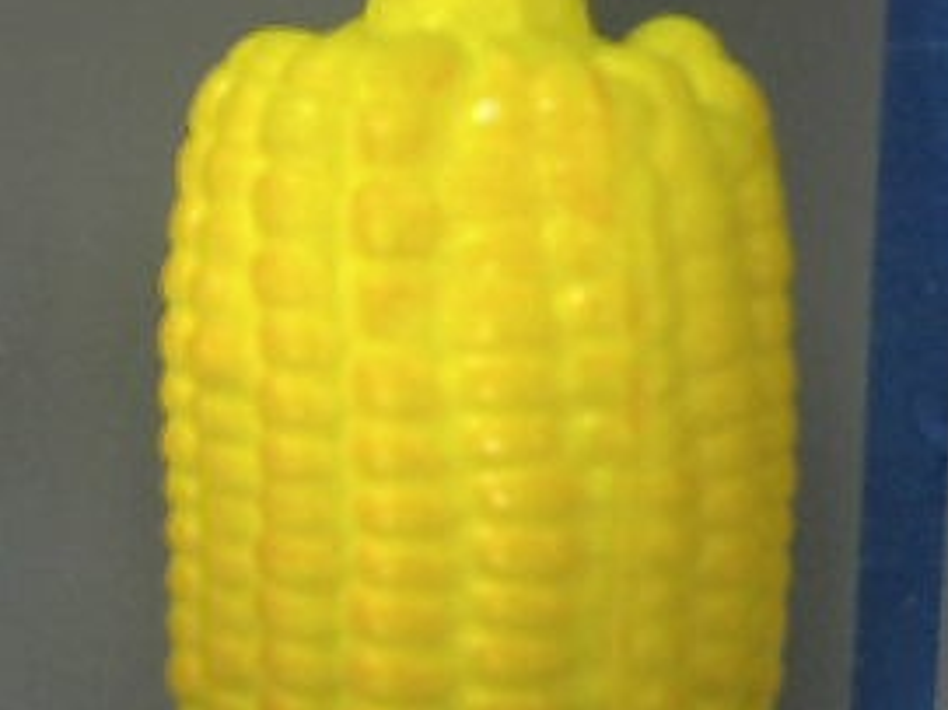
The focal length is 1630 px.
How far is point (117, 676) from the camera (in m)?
0.18
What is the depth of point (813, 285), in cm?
18.1
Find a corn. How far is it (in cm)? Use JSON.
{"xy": [477, 327], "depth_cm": 11.6}
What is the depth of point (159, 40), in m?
0.17
